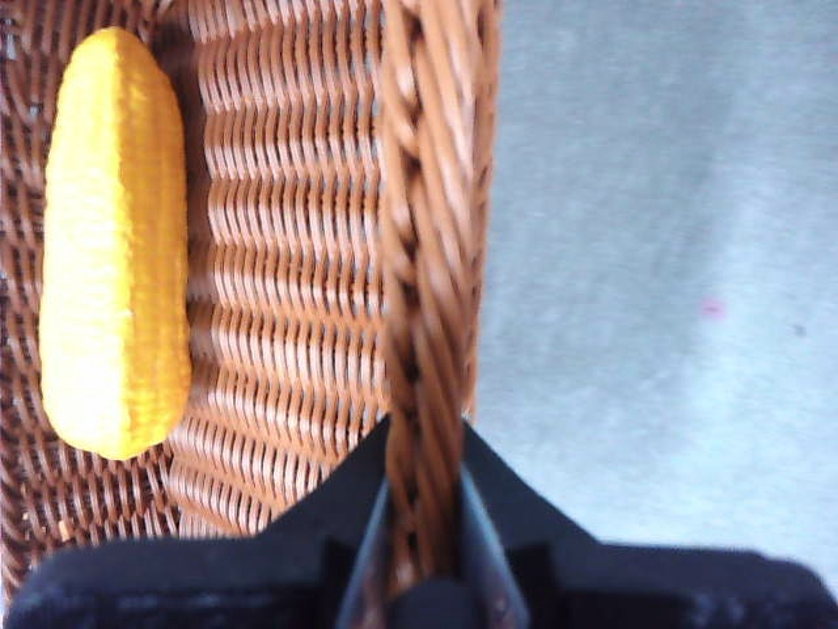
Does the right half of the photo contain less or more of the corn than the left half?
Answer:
less
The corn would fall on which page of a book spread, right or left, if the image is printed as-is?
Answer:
left
